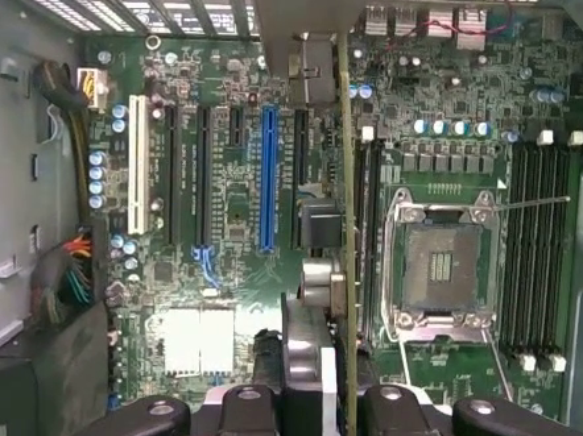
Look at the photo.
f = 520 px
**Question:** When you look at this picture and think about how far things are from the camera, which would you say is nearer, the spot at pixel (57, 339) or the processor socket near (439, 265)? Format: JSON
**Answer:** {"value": "spot at pixel (57, 339)"}

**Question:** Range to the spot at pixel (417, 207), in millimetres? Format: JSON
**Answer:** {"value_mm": 337}

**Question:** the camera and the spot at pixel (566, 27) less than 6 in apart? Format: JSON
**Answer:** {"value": false}

